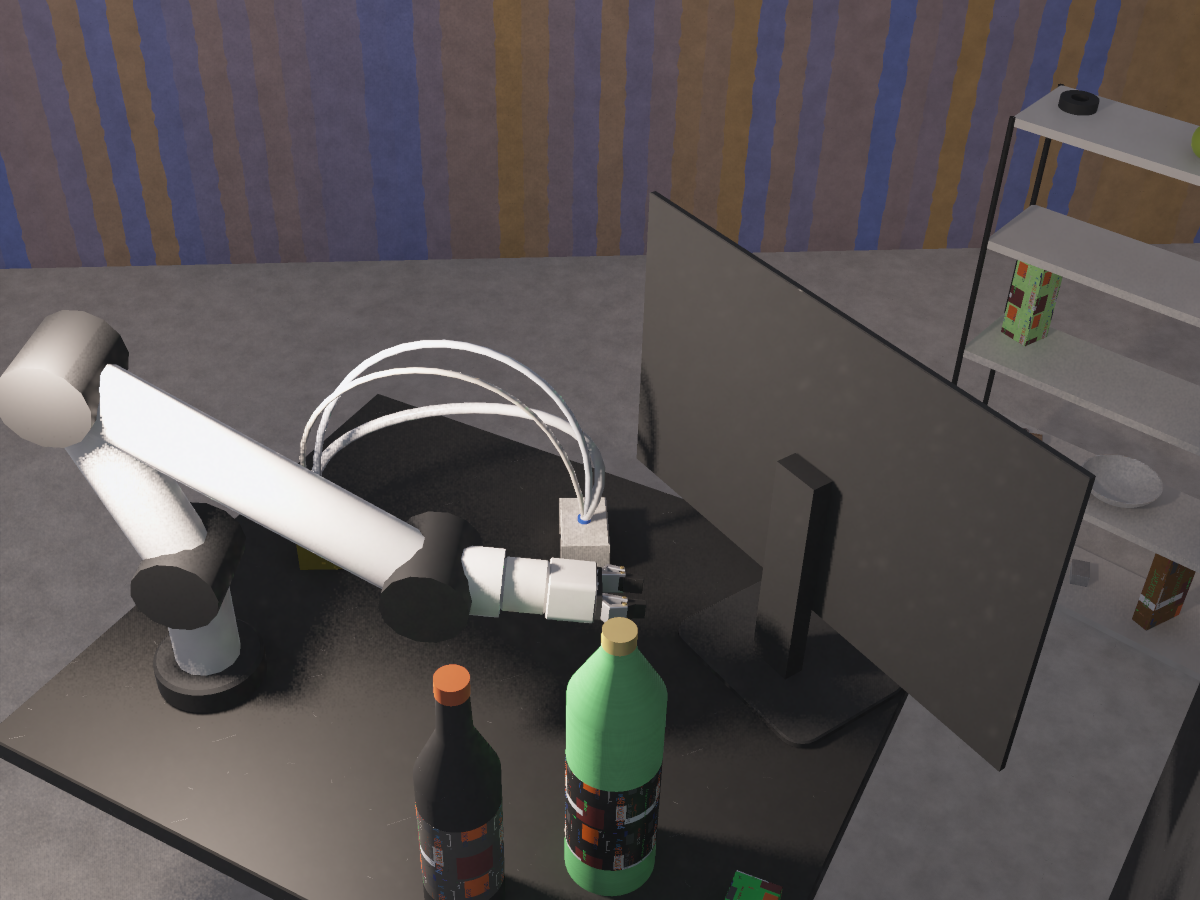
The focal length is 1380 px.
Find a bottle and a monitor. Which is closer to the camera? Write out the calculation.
Bottle: pixel (613, 764), depth: about 118.7 cm
Monitor: pixel (846, 502), depth: about 135.7 cm
Comparison: 118.7 < 135.7
Closer to the camera: bottle
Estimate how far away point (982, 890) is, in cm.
233.6
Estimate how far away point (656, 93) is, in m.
3.71
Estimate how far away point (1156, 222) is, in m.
4.09
